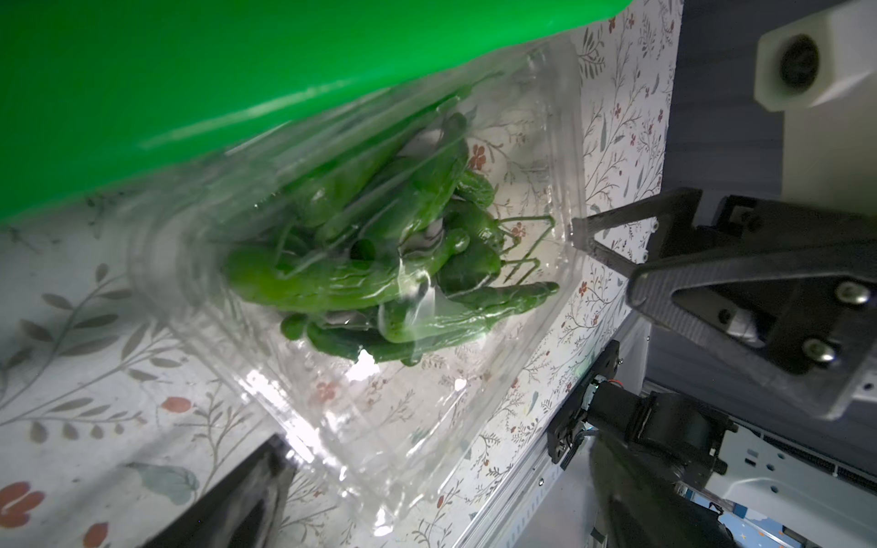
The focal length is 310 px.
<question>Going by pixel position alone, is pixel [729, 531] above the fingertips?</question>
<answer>no</answer>
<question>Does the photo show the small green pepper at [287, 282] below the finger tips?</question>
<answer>no</answer>
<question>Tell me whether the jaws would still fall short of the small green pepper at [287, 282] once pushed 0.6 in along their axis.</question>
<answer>yes</answer>
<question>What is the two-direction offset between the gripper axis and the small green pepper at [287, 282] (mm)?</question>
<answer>left 54 mm; up 35 mm</answer>
